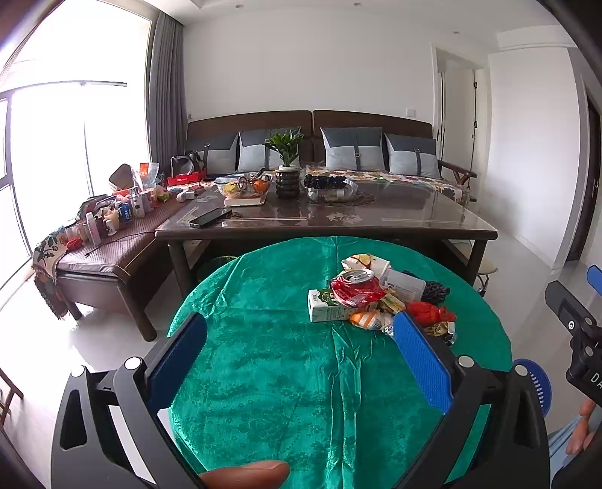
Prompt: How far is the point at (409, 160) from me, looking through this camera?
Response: About 6.1 ft from the camera.

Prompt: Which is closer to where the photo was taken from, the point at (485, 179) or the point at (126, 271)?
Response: That's the point at (126, 271).

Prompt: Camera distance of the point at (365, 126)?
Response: The depth is 6.3 ft.

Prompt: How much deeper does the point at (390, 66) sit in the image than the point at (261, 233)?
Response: My estimate is 3.2 ft.

